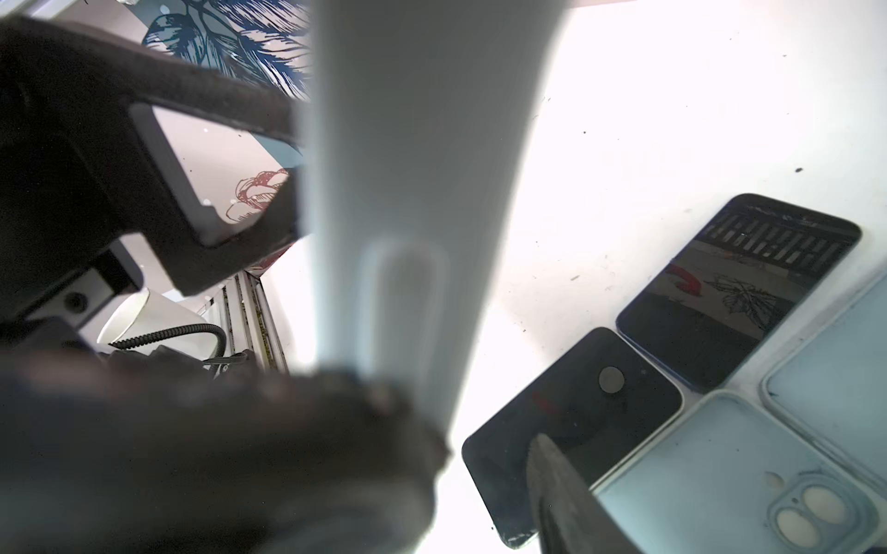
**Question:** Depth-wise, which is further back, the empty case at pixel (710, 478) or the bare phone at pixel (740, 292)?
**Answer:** The bare phone, it's more distant.

